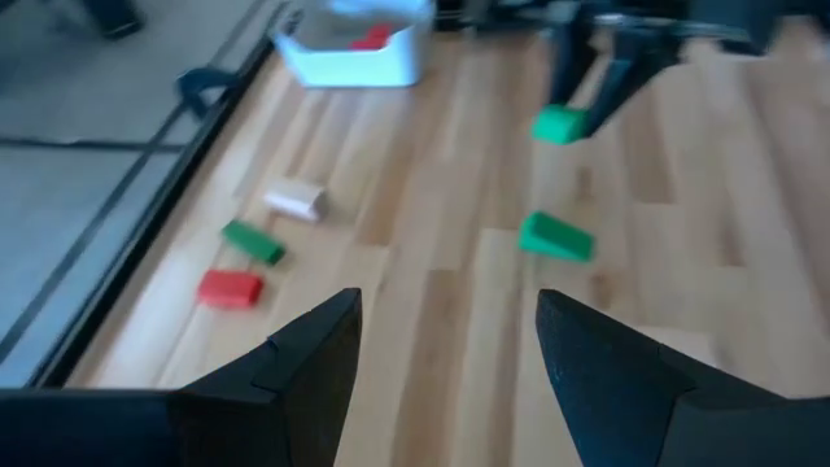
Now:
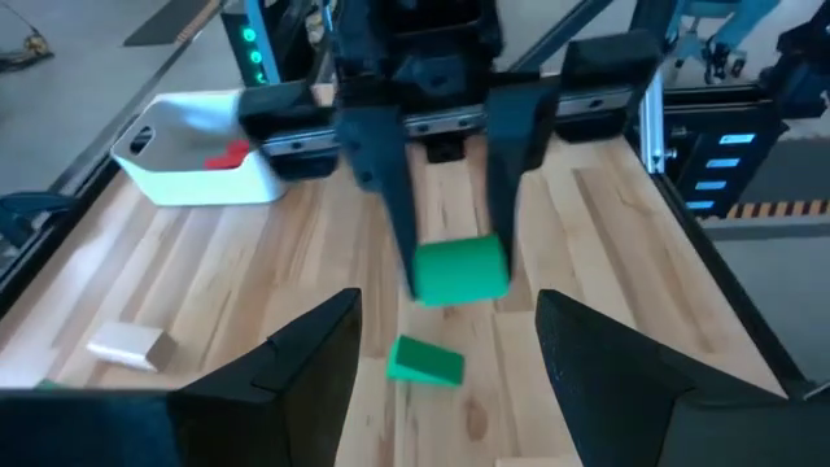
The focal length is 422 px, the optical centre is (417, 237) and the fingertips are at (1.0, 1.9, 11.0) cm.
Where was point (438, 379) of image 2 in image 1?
[569, 254]
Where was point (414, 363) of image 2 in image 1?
[547, 237]
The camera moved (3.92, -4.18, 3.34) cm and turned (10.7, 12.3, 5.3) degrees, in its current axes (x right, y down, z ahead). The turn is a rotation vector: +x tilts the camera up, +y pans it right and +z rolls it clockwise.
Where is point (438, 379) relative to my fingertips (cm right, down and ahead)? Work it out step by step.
Same point in image 1: (569, 254)
Lens distortion: small
With the camera's turn undone = (569, 254) rotated by (-10.7, -12.3, -5.3) degrees = (479, 322)
Shift in y = 322 - 379 = -57 px
Pixels from centre = 322 - 237 = 85 px
Depth = (focal length * move down - pixels from centre * move ahead) / shift = (422 * (-4.18) - 85 * 3.34) / (-57) = (-1763.96 - 283.9) / (-57) = -2047.86 / (-57) = 35.9 cm
Right of the camera = (x - centre x) * depth / focal length = (438 - 417) * 35.9 / 422 = 1.8 cm
Down from the camera = (y - centre y) * depth / focal length = (379 - 237) * 35.9 / 422 = 12.1 cm
From the fingertips = (right, down, depth) - fingertips = (1.8, 12.1, 35.9) - (1.0, 1.9, 11.0) = (0.8, 10.2, 24.9) cm
Is that point where the fingertips would close? no
